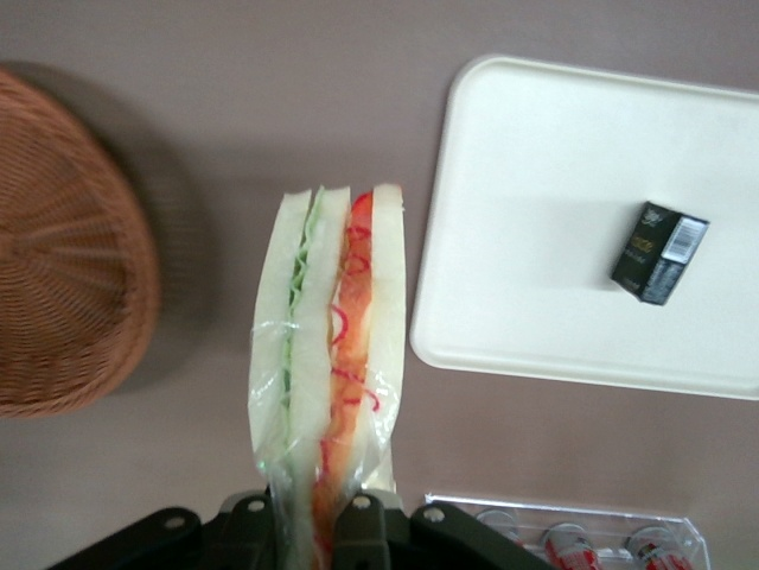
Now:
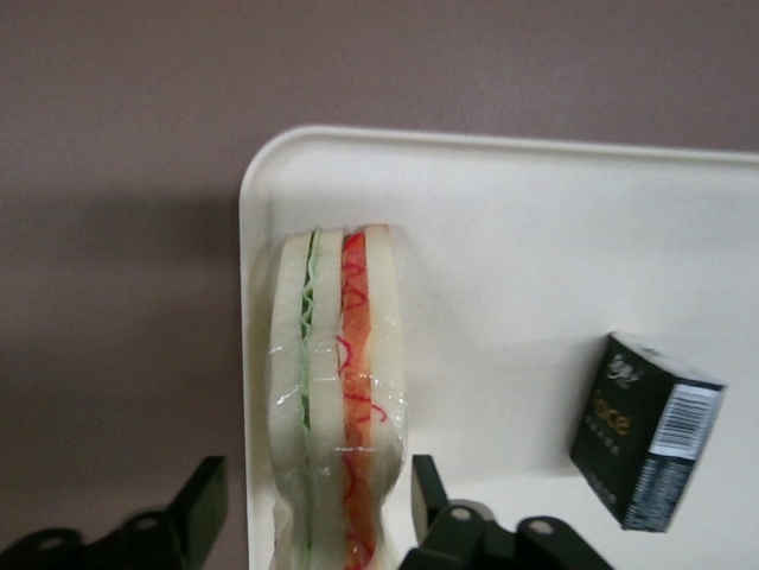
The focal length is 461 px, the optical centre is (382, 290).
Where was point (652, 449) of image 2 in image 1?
[664, 255]
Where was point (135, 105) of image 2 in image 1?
[397, 35]
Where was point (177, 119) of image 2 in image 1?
[419, 45]
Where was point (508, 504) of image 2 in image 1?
[568, 303]
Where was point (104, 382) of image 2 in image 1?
hidden
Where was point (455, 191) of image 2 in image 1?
[571, 103]
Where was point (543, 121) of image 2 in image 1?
[630, 64]
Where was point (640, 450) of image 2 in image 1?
[656, 256]
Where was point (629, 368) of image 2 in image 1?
[657, 216]
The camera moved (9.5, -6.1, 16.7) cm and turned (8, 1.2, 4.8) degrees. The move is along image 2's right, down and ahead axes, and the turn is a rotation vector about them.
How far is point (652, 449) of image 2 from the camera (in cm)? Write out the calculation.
Same point in image 1: (664, 255)
Lens distortion: small
Corrected for the turn = (664, 255) rotated by (-8, -1.2, -4.8) degrees = (649, 297)
Parallax in y = 297 - 449 = -152 px
Pixels from centre = 297 - 290 = 7 px
Depth = (focal length × move down - pixels from centre × move ahead) / parallax = (461 × (-6.1) - 7 × 16.7) / (-152) = (-2812.1 - 116.9) / (-152) = -2929 / (-152) = 19.3 cm
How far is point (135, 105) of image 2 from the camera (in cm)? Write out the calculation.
Same point in image 1: (397, 35)
Lens distortion: small
Corrected for the turn = (397, 35) rotated by (-8, -1.2, -4.8) degrees = (369, 114)
Parallax in x = 369 - 135 = 234 px
Pixels from centre = 369 - 382 = -13 px
Depth = (focal length × move right - pixels from centre × move ahead) / parallax = (461 × 9.5 - (-13) × 16.7) / 234 = (4379.5 - (-217.1)) / 234 = 4596.6 / 234 = 19.6 cm
